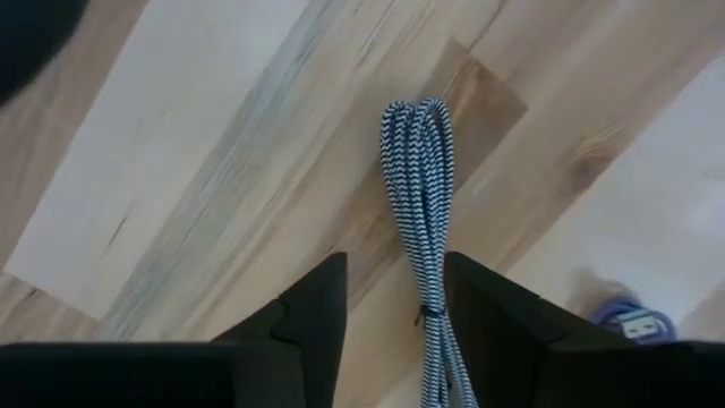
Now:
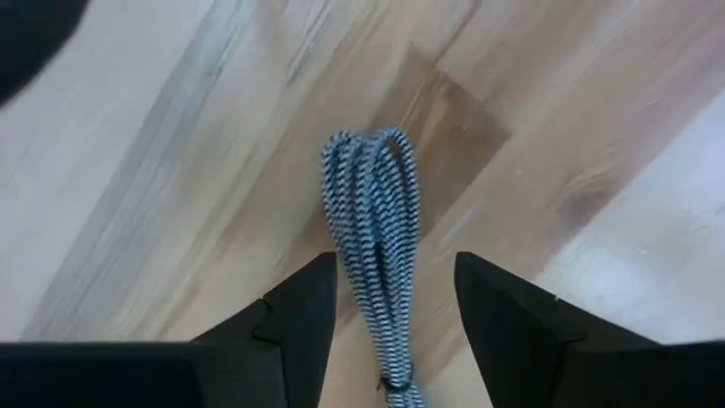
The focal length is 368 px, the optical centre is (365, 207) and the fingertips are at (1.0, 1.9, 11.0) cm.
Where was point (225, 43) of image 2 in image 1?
[314, 35]
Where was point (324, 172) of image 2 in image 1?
[384, 130]
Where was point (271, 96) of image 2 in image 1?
[343, 76]
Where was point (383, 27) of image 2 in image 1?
[430, 23]
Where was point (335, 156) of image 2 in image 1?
[393, 118]
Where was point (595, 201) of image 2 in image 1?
[596, 165]
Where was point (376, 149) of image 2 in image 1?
[424, 113]
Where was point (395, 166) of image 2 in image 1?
[437, 129]
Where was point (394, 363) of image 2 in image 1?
[431, 295]
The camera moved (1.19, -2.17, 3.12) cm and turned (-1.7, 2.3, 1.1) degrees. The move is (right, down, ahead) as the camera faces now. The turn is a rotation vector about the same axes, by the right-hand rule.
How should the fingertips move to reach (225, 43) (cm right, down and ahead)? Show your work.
Same point in image 1: (314, 35)
Lens distortion: small
Corrected for the turn = (314, 35) rotated by (1.7, -2.3, -1.1) degrees = (295, 21)
Shift in x = 295 − 225 = 70 px
Pixels from centre = 295 − 365 = -70 px
Depth = (focal length × move right − pixels from centre × move ahead) ÷ shift = (368 × 1.19 − (-70) × 3.12) ÷ 70 = (437.92 − (-218.4)) ÷ 70 = 656.32 ÷ 70 = 9.4 cm
Right of the camera = (x − centre x) × depth ÷ focal length = (225 − 365) × 9.4 ÷ 368 = -3.6 cm
Down from the camera = (y − centre y) × depth ÷ focal length = (43 − 207) × 9.4 ÷ 368 = -4.2 cm
Offset = (right, down, depth) − fingertips = (-3.6, -4.2, 9.4) − (1.0, 1.9, 11.0) = (-4.6, -6.1, -1.6) cm
Between the fingers? no
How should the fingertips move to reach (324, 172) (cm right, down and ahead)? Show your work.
Same point in image 1: (384, 130)
Lens distortion: small
Corrected for the turn = (384, 130) rotated by (1.7, -2.3, -1.1) degrees = (368, 118)
Shift in y = 118 − 172 = -54 px
Pixels from centre = 118 − 207 = -89 px
Depth = (focal length × move down − pixels from centre × move ahead) ÷ shift = (368 × (-2.17) − (-89) × 3.12) ÷ (-54) = (-798.56 − (-277.68)) ÷ (-54) = -520.88 ÷ (-54) = 9.6 cm
Right of the camera = (x − centre x) × depth ÷ focal length = (324 − 365) × 9.6 ÷ 368 = -1.1 cm
Down from the camera = (y − centre y) × depth ÷ focal length = (172 − 207) × 9.6 ÷ 368 = -0.9 cm
Offset = (right, down, depth) − fingertips = (-1.1, -0.9, 9.6) − (1.0, 1.9, 11.0) = (-2.1, -2.8, -1.4) cm
Between the fingers? no
